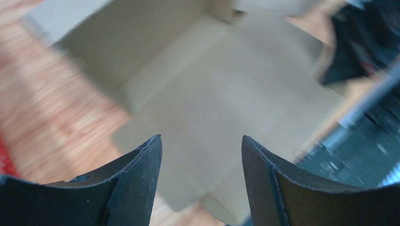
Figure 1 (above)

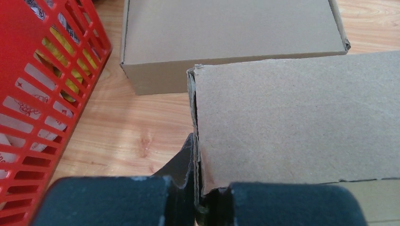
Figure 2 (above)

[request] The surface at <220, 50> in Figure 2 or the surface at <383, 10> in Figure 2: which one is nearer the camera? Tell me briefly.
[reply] Closer: the surface at <220, 50> in Figure 2
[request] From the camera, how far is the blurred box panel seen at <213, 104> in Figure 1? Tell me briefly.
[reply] Roughly 361 mm from the viewpoint.
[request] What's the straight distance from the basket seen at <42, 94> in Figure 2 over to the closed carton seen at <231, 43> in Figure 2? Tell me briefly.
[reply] Looks like 206 mm.
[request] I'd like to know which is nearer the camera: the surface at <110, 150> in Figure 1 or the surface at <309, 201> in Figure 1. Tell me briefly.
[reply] The surface at <309, 201> in Figure 1, it seems.
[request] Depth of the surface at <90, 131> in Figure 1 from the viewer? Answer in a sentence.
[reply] It's 339 mm away.
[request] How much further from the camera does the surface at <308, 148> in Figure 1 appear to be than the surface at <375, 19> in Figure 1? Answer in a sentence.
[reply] Depth difference is 122 mm.
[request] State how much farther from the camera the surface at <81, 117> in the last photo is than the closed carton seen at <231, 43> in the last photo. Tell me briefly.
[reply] About 40 mm further away.
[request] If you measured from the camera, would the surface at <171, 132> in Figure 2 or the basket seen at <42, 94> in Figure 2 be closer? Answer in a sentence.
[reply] The basket seen at <42, 94> in Figure 2 sits closer.
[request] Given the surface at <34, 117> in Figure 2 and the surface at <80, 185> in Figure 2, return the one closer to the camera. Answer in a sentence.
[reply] The surface at <80, 185> in Figure 2 is the nearer one.
